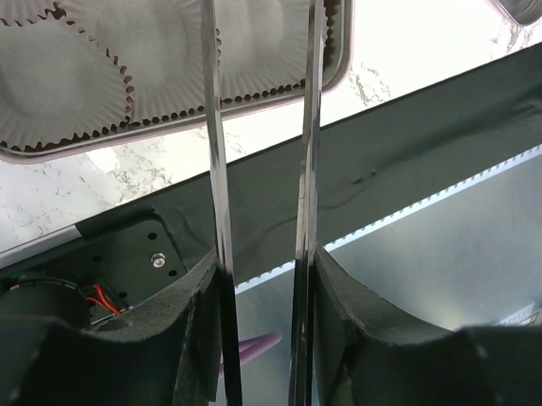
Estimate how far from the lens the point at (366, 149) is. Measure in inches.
Approx. 12.0 in
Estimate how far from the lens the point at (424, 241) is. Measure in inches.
Approx. 16.1 in
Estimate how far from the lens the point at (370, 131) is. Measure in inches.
Approx. 11.8 in
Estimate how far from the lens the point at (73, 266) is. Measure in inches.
Approx. 9.9 in
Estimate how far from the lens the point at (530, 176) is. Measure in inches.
Approx. 16.5 in
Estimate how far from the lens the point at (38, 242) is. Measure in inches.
Approx. 9.6 in
